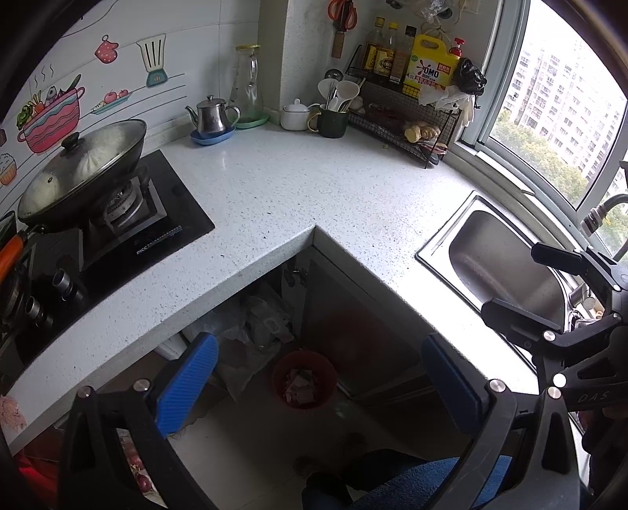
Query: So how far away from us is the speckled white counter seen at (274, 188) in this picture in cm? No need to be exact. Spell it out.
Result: forty-five centimetres
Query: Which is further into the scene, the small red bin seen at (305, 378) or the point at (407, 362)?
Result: the small red bin seen at (305, 378)
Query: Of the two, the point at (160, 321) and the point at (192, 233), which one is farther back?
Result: the point at (192, 233)
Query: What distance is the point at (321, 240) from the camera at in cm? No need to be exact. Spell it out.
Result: forty-one centimetres
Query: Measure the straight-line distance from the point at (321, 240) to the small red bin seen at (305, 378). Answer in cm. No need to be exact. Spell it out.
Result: sixty-nine centimetres
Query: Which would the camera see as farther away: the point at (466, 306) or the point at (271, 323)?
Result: the point at (271, 323)
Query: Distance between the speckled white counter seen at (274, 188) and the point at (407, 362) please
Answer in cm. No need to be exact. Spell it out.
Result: forty-four centimetres
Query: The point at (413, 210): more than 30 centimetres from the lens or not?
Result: yep
